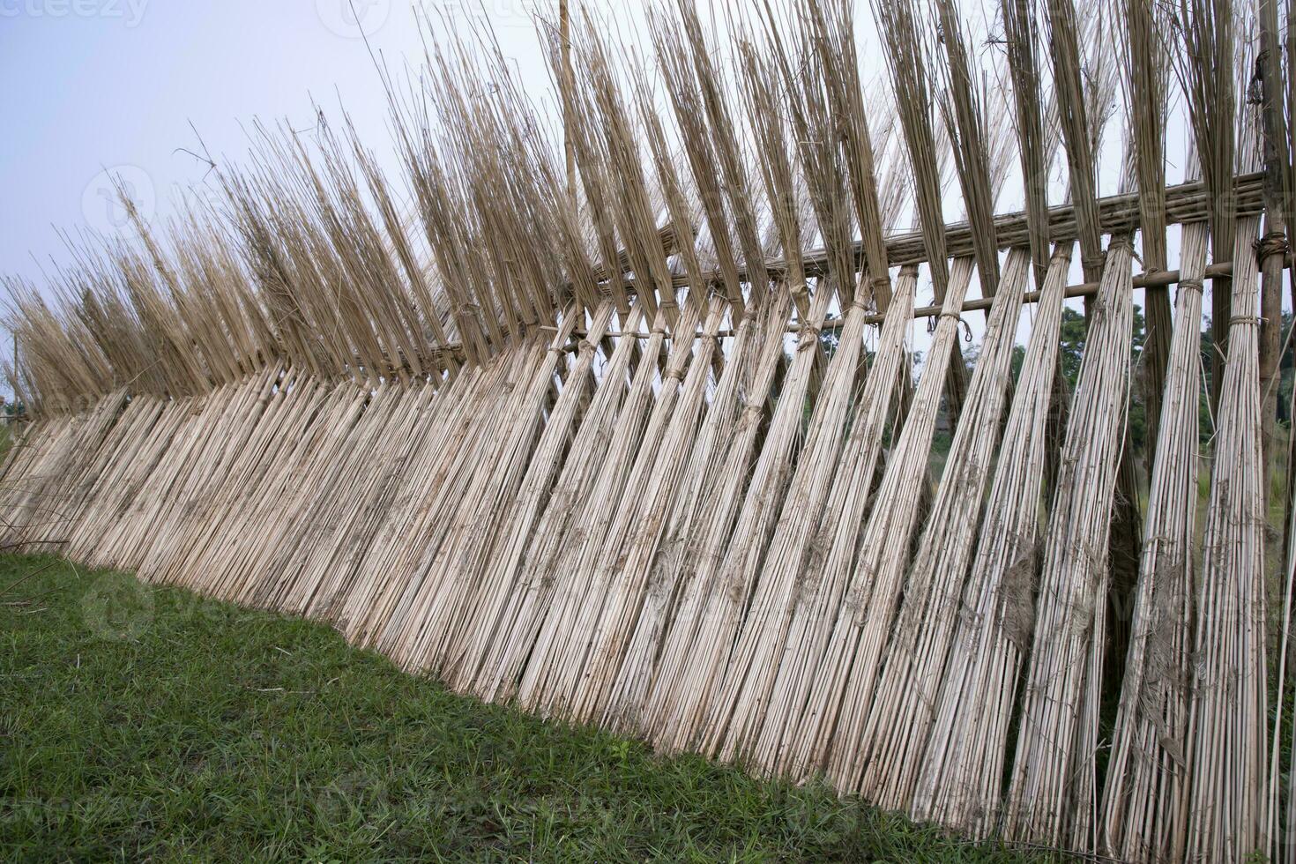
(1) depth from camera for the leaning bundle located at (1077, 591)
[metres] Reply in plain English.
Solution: Maybe 2.49 metres.
